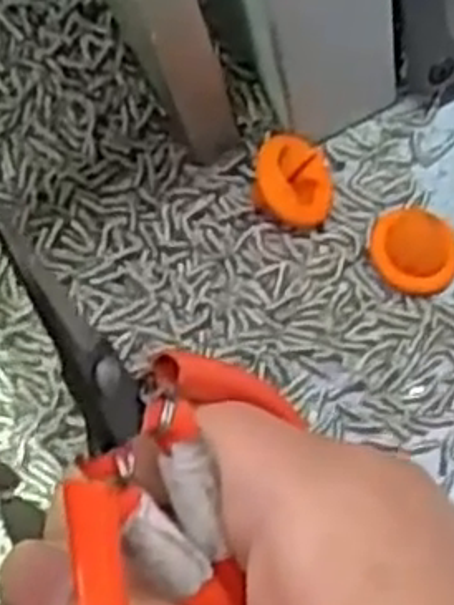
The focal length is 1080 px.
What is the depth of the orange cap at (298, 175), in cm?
24.0
